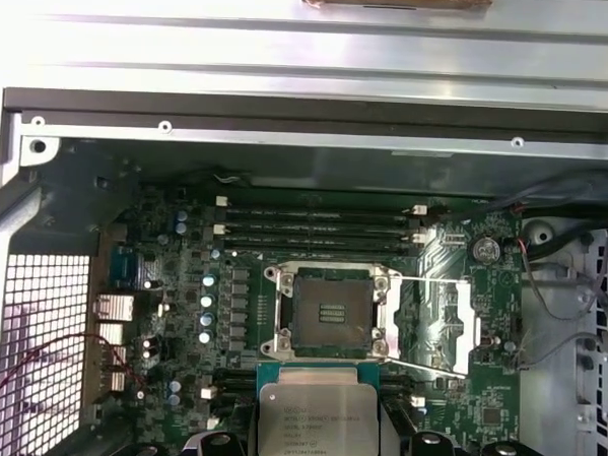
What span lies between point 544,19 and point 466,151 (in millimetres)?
267

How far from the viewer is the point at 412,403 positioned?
27.6cm

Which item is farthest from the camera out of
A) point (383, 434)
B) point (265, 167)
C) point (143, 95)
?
point (265, 167)

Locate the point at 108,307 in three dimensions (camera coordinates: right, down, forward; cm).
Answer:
(-13.2, 5.3, 26.7)

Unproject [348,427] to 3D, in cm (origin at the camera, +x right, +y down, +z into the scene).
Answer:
(1.5, 6.8, 13.5)

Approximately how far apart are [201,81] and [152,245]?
0.139 meters

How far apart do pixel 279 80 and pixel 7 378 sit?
0.876 ft

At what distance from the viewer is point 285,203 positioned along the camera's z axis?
11.88 inches

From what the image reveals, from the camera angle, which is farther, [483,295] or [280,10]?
[280,10]

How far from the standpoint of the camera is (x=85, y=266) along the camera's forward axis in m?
0.258

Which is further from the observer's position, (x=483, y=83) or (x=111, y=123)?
(x=483, y=83)

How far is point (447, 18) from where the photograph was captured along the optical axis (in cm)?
33.5

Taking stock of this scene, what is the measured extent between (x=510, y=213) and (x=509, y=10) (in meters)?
0.174

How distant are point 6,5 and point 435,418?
0.475 m

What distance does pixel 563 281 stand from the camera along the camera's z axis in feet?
1.037

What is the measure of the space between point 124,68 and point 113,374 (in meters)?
0.240

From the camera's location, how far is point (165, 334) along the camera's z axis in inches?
11.57

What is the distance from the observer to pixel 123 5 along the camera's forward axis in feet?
1.099

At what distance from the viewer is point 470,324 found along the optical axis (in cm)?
24.7

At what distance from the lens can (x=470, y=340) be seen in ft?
0.806

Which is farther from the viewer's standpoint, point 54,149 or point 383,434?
point 54,149

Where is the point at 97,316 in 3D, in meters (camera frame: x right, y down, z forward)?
(-0.138, 0.059, 0.266)

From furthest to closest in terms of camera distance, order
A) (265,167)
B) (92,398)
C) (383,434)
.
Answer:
(92,398) → (265,167) → (383,434)
